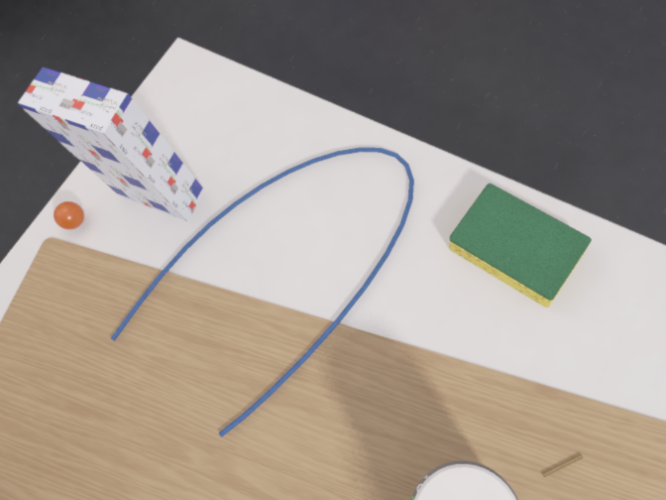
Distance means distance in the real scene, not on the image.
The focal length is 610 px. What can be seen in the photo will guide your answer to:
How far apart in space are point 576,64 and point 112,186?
1220 millimetres

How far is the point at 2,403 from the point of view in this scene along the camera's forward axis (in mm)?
584

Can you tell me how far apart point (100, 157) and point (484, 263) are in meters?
0.352

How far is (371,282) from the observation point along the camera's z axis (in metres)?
0.563

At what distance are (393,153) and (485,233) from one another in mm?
131

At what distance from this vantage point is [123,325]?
588 mm

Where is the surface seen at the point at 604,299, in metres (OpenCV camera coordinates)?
(0.236, 0.043, 0.525)

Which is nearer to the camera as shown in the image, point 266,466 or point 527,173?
point 266,466

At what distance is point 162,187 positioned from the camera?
1.854 ft

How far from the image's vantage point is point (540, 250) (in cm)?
52.1

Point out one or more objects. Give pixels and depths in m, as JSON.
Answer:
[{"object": "ball", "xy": [68, 215], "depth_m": 0.622}, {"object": "box", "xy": [113, 141], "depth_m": 0.485}]

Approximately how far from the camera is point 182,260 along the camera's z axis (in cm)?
61.0

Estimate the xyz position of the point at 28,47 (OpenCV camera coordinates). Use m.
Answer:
(-0.888, -0.591, 1.787)

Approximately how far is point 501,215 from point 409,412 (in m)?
0.190

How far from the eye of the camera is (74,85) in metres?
0.495

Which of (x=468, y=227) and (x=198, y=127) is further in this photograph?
(x=198, y=127)

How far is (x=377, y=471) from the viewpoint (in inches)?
19.80

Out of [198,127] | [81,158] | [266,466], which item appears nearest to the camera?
[266,466]
